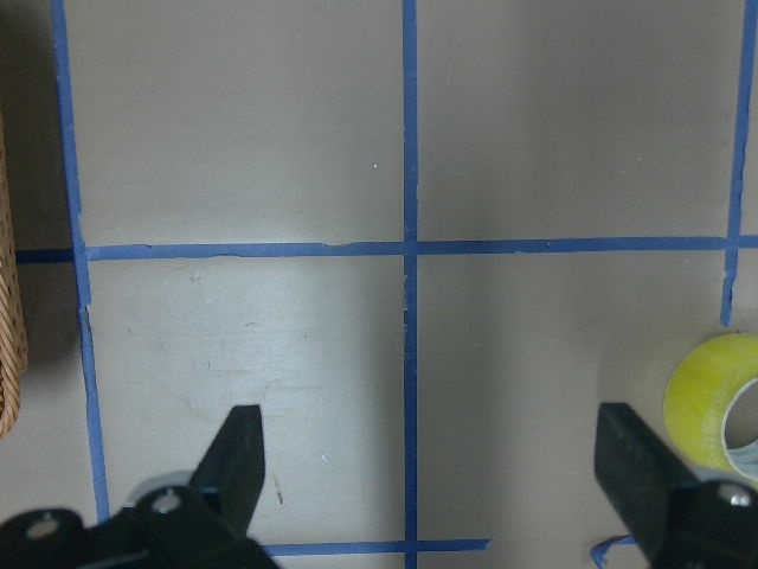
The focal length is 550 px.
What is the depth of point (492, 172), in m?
0.397
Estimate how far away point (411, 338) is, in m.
0.414
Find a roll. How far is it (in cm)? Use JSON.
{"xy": [717, 404], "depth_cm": 37.9}
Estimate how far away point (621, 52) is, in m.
0.386
